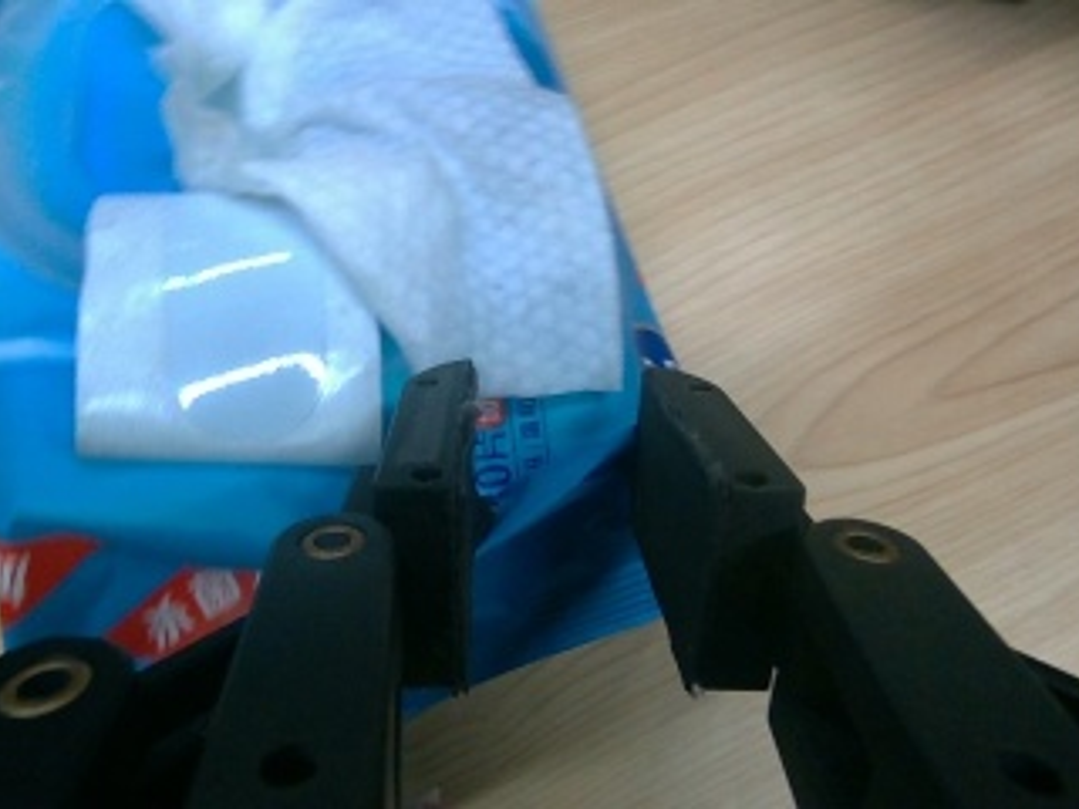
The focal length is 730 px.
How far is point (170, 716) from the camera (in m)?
0.06
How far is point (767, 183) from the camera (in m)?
0.20
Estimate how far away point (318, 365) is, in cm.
11.7
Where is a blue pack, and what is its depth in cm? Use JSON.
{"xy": [133, 541], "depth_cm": 11.4}
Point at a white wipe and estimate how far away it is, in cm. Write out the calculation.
Pixel: (227, 332)
Edges: (78, 322), (375, 332)
Apparent size = sqrt((375 - 78)^2 + (332 - 322)^2) = 297 px
True size: about 4.7 cm
Depth = focal length * true size / apparent size = 730 * 4.7 / 297 = 11.6 cm
